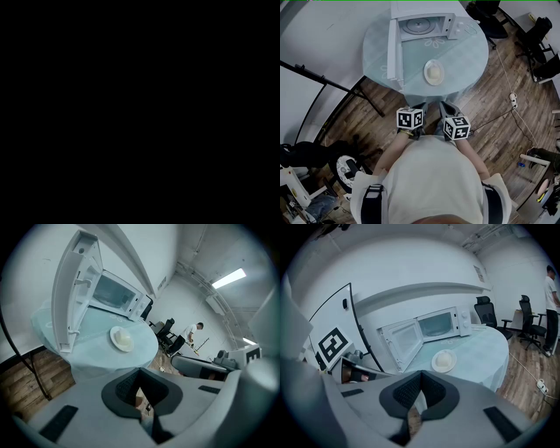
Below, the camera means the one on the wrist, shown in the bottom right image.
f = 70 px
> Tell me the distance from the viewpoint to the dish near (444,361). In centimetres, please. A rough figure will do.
28 cm.
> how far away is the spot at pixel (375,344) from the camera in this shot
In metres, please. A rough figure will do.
0.89 m.
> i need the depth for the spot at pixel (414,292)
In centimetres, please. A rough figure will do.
95 cm.
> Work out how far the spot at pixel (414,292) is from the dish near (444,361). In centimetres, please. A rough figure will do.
107 cm.
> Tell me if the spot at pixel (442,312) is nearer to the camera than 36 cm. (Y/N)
N.
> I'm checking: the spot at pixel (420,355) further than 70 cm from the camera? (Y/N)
N.
